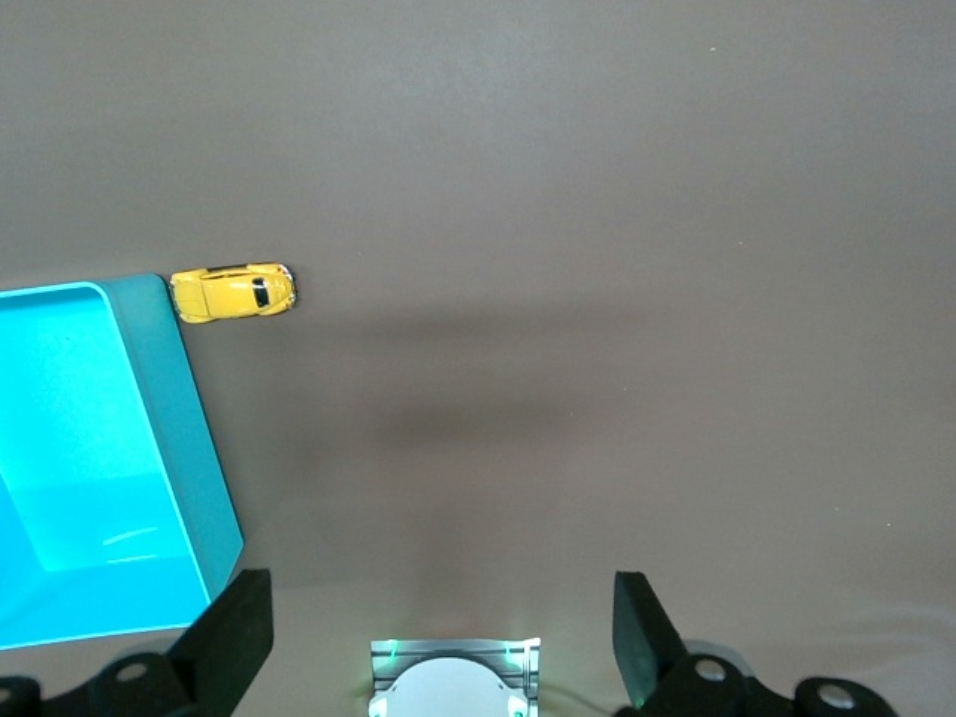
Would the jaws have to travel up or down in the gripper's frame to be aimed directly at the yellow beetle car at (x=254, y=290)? Up
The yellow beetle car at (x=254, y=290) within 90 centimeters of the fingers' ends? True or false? True
